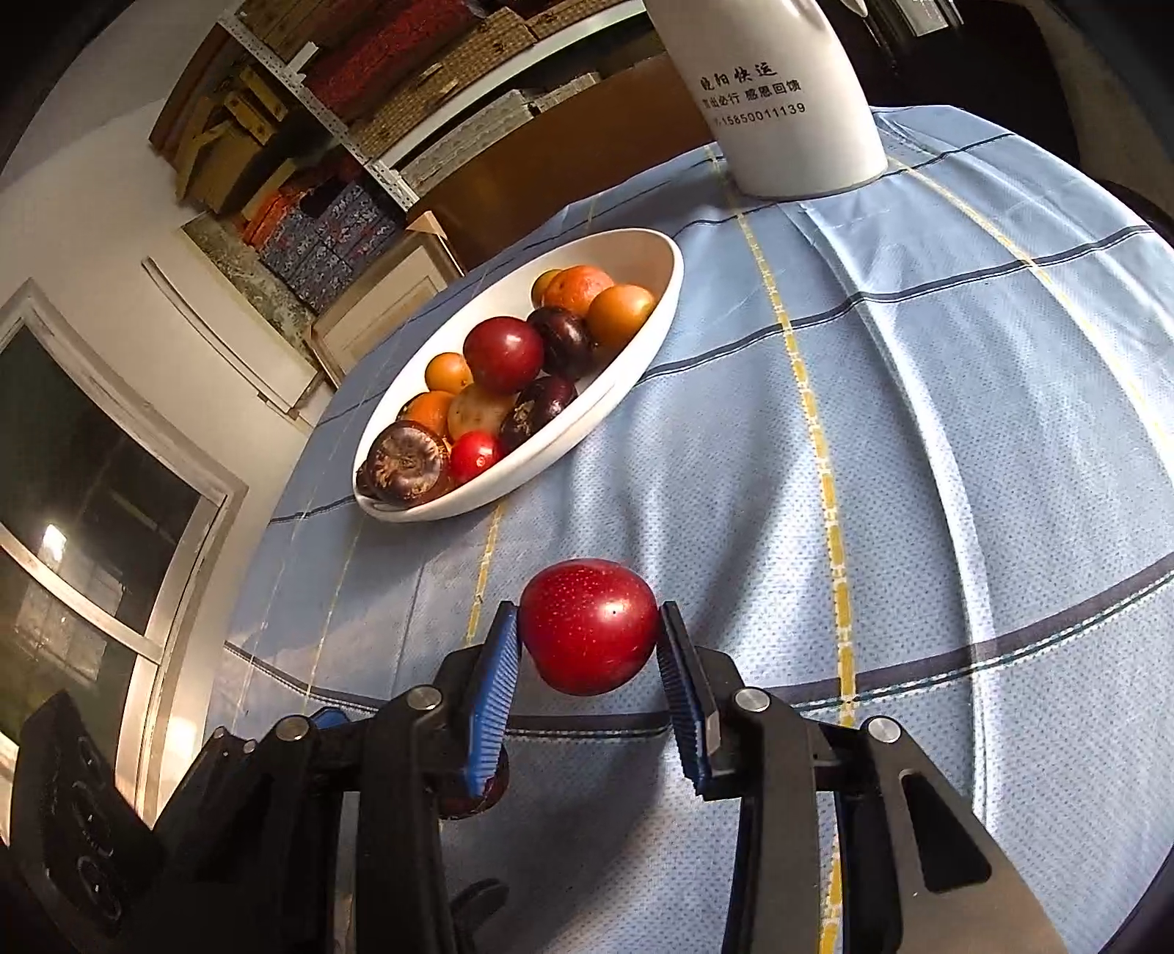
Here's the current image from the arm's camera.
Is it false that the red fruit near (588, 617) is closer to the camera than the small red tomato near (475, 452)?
no

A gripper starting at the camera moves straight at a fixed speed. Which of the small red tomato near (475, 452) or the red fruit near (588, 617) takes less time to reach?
the red fruit

